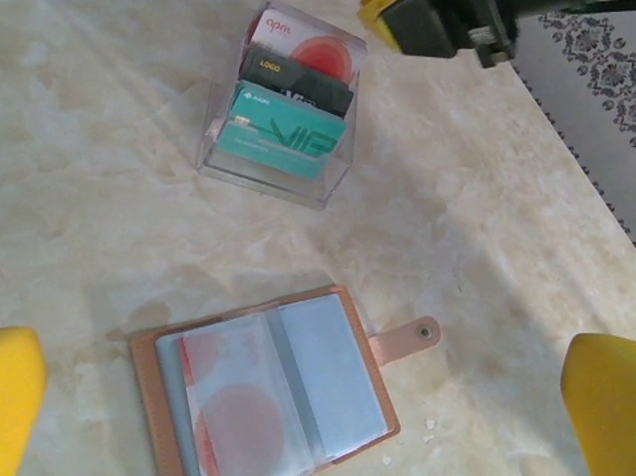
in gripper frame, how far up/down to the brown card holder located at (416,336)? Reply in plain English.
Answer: Go 19.9 centimeters down.
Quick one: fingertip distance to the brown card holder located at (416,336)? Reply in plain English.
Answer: approx 30.2 centimeters
